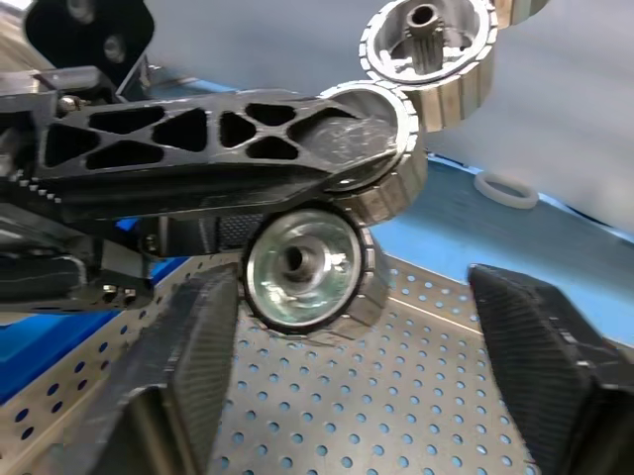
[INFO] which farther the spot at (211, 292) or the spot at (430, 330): The spot at (430, 330).
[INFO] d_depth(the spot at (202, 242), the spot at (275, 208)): 3.6 cm.
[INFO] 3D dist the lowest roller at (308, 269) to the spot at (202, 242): 4.4 cm.
